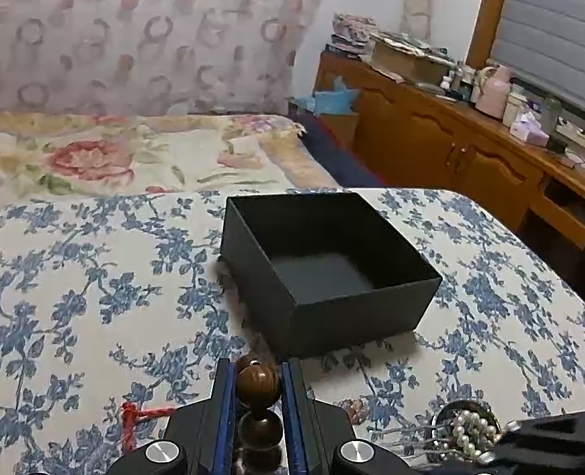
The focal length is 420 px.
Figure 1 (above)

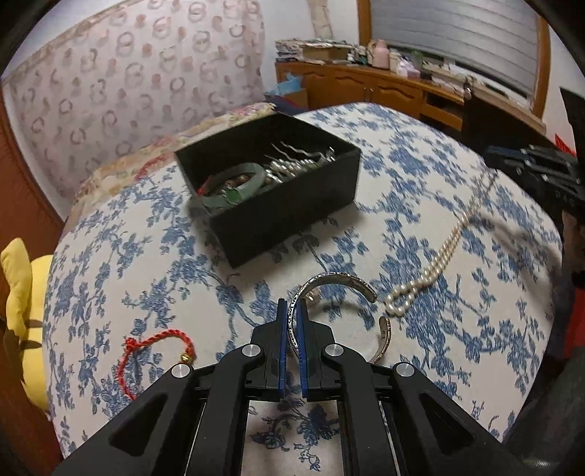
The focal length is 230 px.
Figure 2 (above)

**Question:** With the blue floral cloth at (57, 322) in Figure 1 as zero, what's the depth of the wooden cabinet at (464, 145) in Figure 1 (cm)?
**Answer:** Compared with the blue floral cloth at (57, 322) in Figure 1, the wooden cabinet at (464, 145) in Figure 1 is farther from the lens by 132.3 cm.

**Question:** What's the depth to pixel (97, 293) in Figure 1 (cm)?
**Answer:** The camera's distance to pixel (97, 293) in Figure 1 comes out to 28.8 cm.

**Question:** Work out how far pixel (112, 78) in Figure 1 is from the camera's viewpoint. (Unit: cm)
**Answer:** Pixel (112, 78) in Figure 1 sits 188.3 cm from the camera.

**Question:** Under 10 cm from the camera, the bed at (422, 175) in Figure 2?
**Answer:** no

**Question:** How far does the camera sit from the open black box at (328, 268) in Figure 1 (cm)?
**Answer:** From the lens, the open black box at (328, 268) in Figure 1 is about 37.6 cm away.

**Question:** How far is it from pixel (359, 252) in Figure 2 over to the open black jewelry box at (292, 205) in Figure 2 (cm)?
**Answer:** The straight-line distance between pixel (359, 252) in Figure 2 and the open black jewelry box at (292, 205) in Figure 2 is 6.4 cm.

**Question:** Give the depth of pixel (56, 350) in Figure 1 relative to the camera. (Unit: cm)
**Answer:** Measured from the camera, pixel (56, 350) in Figure 1 is 23.5 cm away.

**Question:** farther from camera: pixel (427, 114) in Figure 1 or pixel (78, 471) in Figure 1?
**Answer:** From the camera's viewpoint, the farther of pixel (427, 114) in Figure 1 and pixel (78, 471) in Figure 1 is pixel (427, 114) in Figure 1.

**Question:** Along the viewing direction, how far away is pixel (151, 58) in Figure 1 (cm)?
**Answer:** In camera coordinates, pixel (151, 58) in Figure 1 has a depth of 193.0 cm.

